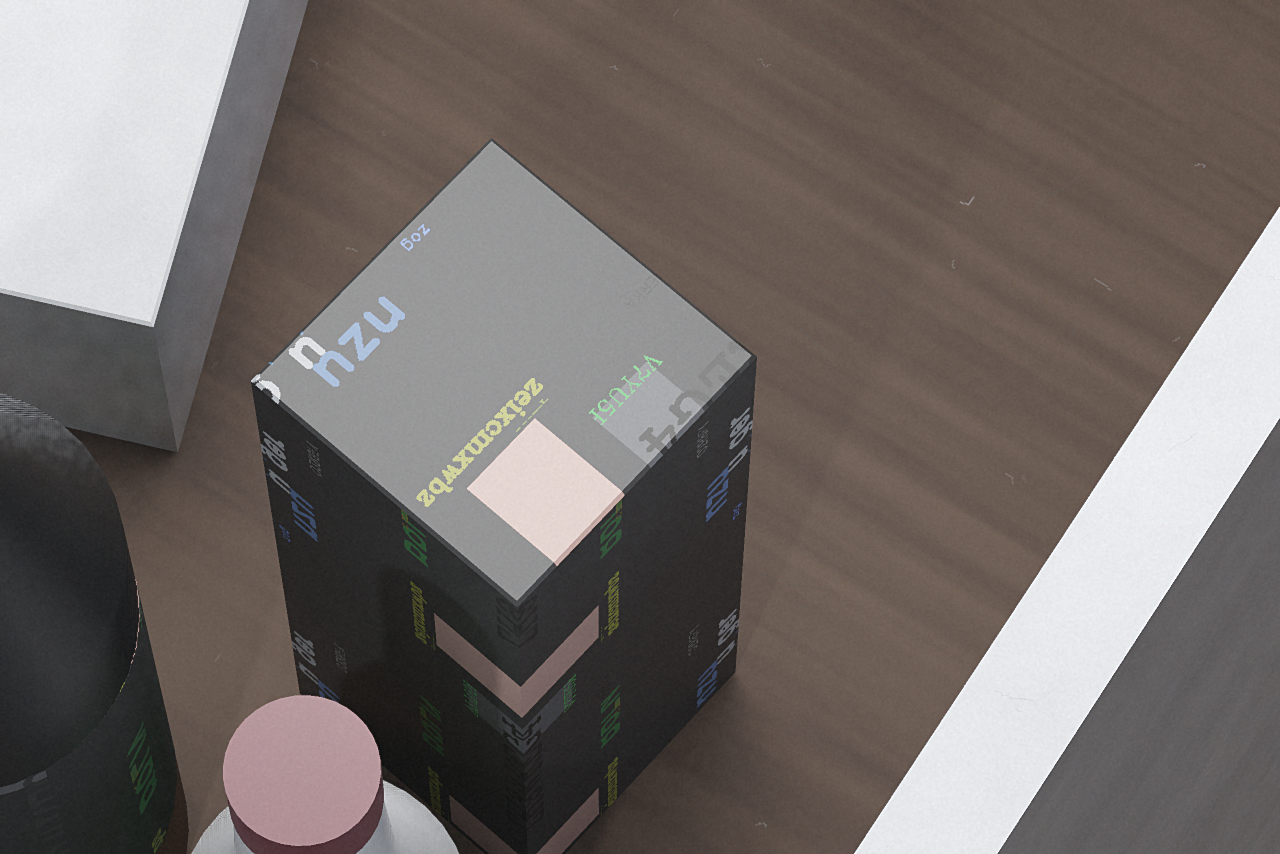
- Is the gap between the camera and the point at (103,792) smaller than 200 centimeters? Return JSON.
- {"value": true}
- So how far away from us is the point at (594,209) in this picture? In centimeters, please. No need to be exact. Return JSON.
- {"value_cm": 136}
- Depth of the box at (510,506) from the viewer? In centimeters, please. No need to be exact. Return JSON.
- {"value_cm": 112}
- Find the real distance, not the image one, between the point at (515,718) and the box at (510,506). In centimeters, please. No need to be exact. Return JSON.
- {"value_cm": 8}
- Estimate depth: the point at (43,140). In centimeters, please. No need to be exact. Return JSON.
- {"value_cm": 128}
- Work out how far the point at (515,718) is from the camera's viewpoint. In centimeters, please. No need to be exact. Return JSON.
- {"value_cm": 119}
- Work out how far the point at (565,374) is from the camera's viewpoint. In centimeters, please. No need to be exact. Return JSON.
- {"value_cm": 113}
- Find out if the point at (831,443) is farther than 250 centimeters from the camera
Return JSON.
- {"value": false}
